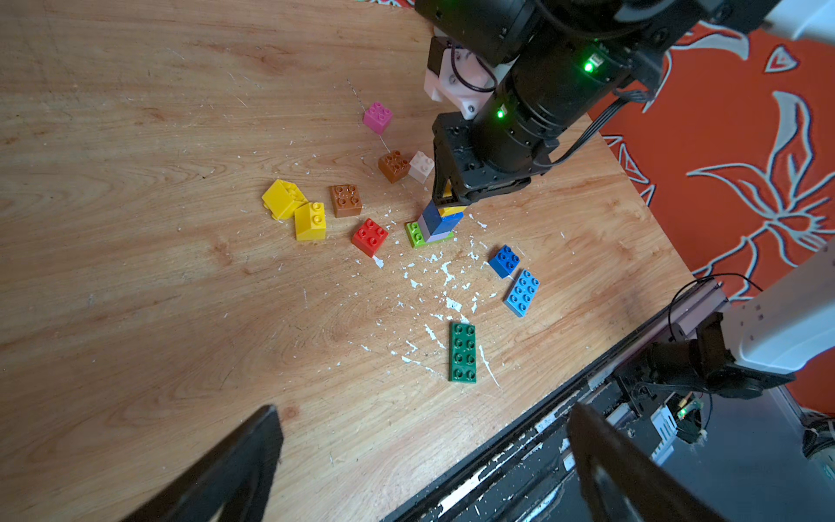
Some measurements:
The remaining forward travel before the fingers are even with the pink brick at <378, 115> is 16.0 in.
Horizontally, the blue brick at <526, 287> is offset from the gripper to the right.
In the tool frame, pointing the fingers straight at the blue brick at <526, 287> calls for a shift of 6.0 in right and 5.6 in down.
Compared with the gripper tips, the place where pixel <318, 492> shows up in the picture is lower.
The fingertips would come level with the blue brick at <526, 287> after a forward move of 11.5 in.
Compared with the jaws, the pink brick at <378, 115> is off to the left.
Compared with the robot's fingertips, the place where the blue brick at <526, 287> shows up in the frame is higher.
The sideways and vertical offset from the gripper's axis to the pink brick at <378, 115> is 2.5 in left and 2.5 in up.
